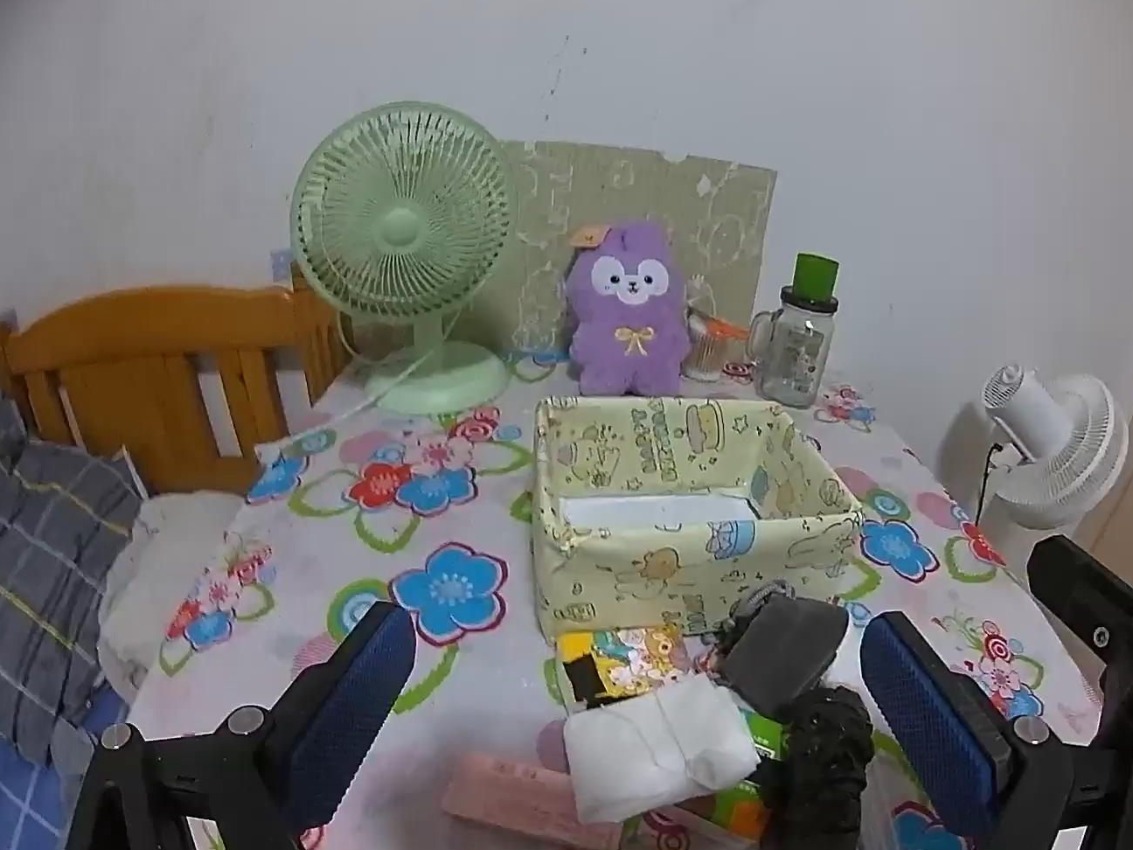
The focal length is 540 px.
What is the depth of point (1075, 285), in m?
0.748
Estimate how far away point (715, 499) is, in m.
0.458
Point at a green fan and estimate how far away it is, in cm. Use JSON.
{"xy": [407, 198], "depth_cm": 39.7}
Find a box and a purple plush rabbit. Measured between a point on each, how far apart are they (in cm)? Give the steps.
Box: at (596, 447), depth ≈ 41.8 cm
Purple plush rabbit: at (626, 285), depth ≈ 59.9 cm
Gap across the image ≈ 19.0 cm
Depth gap = 59.9 − 41.8 = 18.1 cm
Straight-line distance = √(gap across the image² + depth gap²) = √(19.0² + 18.1²) = 26.2 cm
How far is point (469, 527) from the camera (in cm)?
41.3
